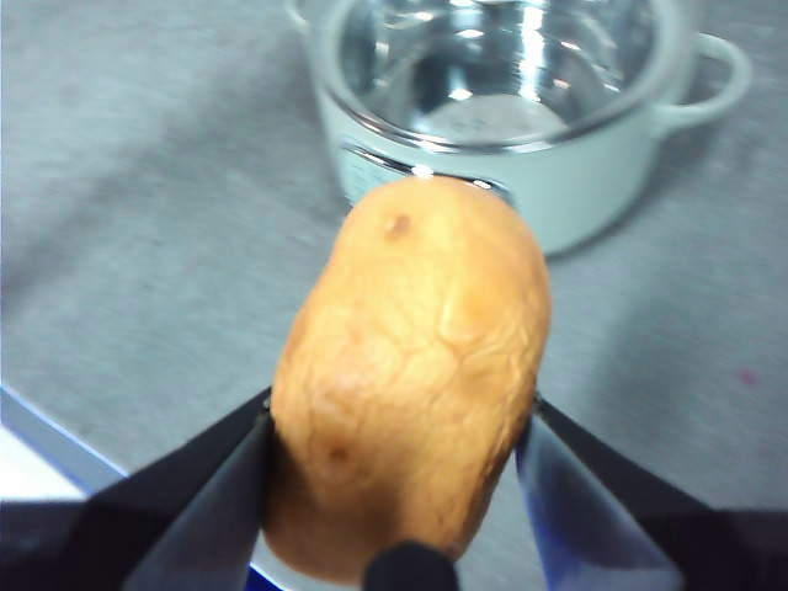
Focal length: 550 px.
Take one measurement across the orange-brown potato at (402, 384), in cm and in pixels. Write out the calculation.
True size ~ 4.8 cm
Endpoints: (287, 342), (523, 429)
Size in the image = sqrt((523 - 287)**2 + (429 - 342)**2) = 252 px
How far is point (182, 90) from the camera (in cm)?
55.3
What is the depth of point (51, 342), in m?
0.429
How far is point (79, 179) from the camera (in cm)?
51.0
